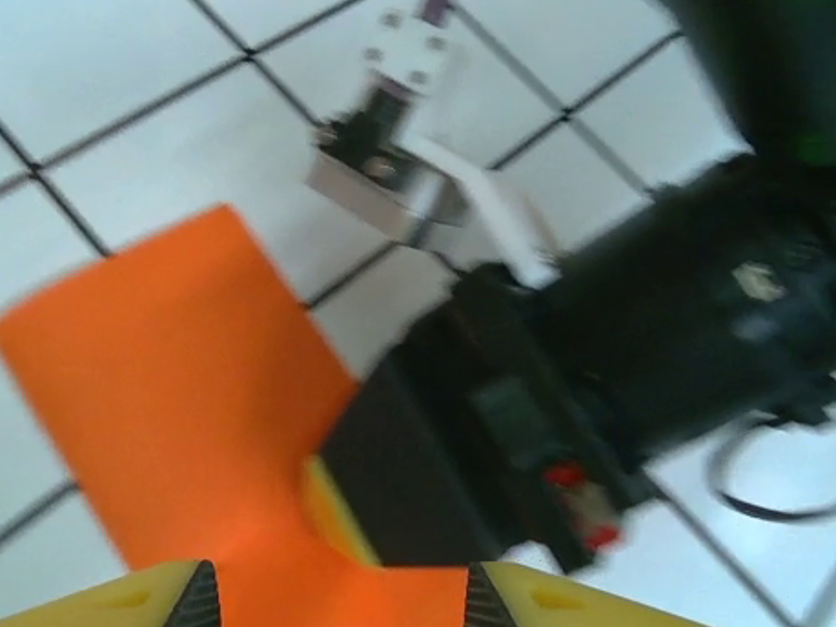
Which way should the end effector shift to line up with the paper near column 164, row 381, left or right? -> left
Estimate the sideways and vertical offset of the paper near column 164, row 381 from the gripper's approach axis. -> 0.057 m to the left / 0.048 m down
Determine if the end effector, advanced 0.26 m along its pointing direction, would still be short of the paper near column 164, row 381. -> no
